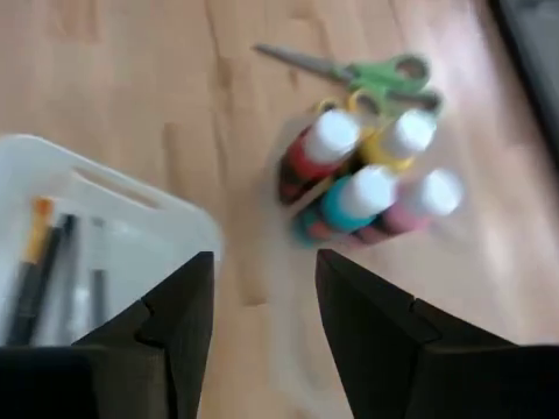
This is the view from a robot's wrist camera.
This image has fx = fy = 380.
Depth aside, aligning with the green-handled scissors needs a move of 5.7 in right and 1.6 in up.
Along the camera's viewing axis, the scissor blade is 14.6 in out.
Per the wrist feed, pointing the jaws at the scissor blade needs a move up.
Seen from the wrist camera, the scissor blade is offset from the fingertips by 2.8 in right.
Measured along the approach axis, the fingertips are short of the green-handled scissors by 11.9 in.
